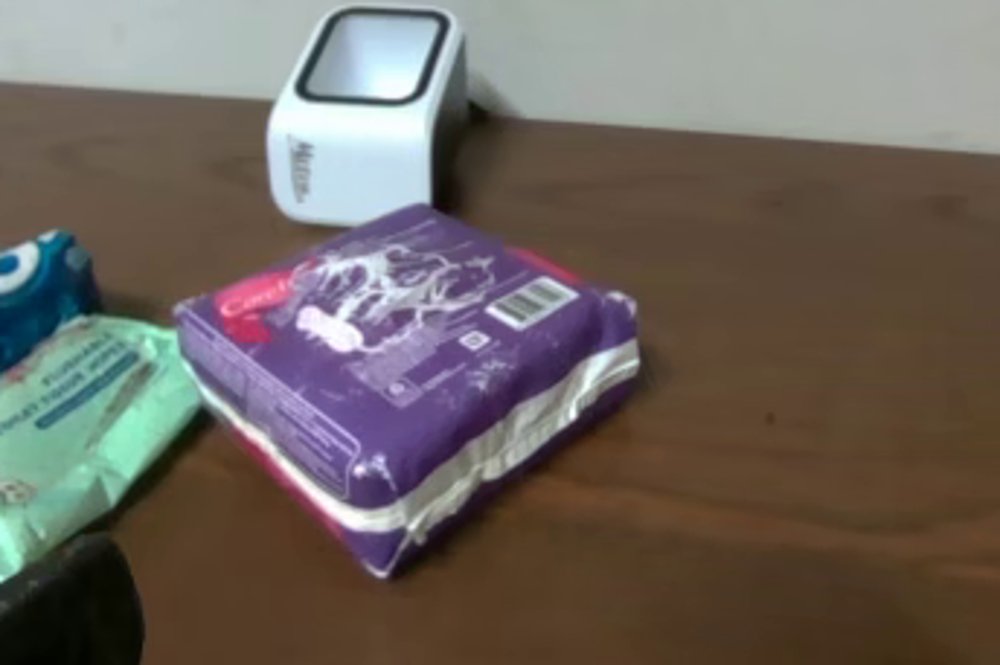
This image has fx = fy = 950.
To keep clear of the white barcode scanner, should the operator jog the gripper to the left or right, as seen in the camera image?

right

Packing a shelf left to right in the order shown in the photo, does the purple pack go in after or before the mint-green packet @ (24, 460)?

after

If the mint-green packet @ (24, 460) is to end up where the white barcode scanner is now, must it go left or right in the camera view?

right

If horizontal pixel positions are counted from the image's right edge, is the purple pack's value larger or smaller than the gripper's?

larger

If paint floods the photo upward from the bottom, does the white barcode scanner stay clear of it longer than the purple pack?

yes

